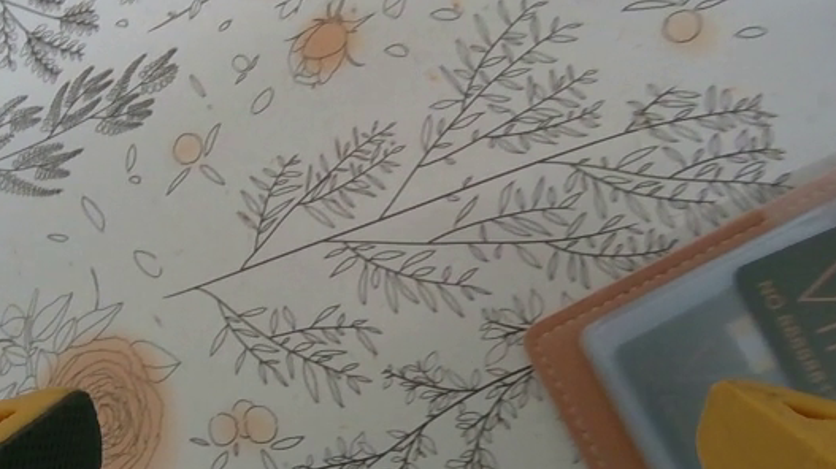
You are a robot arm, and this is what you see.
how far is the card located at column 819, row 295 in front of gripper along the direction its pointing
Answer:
About 3.1 centimeters
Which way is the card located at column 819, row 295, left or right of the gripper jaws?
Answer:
Right
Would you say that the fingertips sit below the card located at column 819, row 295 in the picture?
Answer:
Yes
